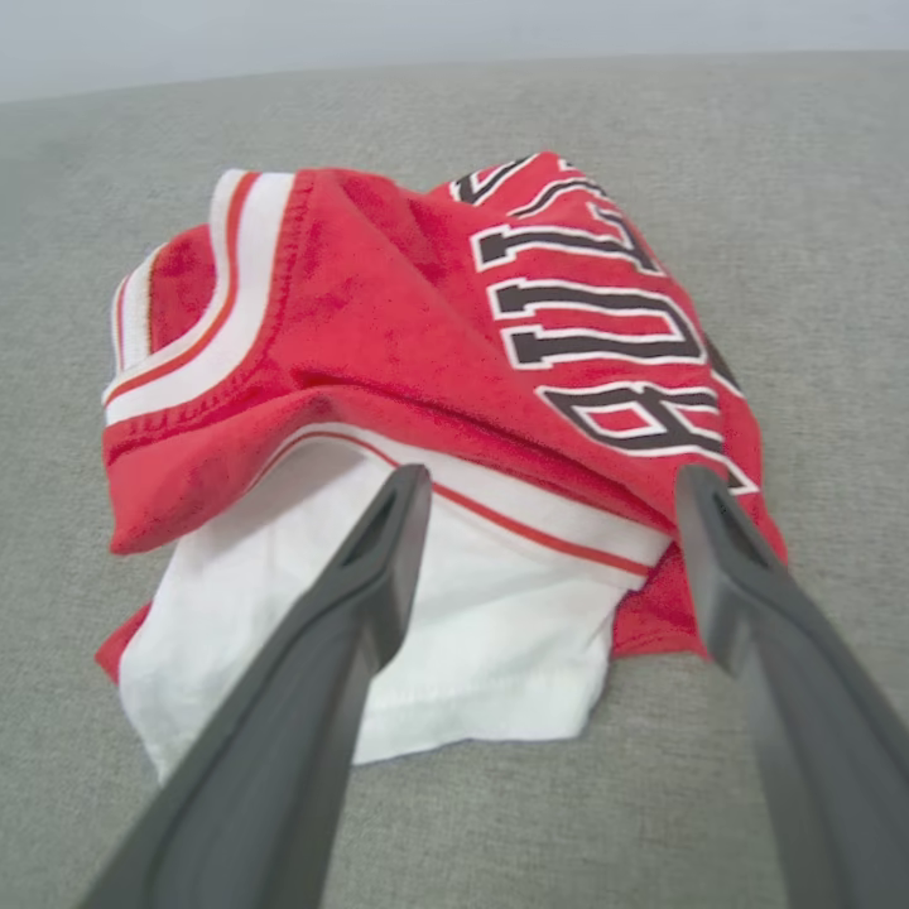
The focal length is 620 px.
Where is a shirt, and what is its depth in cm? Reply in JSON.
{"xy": [395, 328], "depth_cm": 15.7}
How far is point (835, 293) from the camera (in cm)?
24.4
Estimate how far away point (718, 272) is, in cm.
25.5
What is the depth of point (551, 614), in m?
0.17
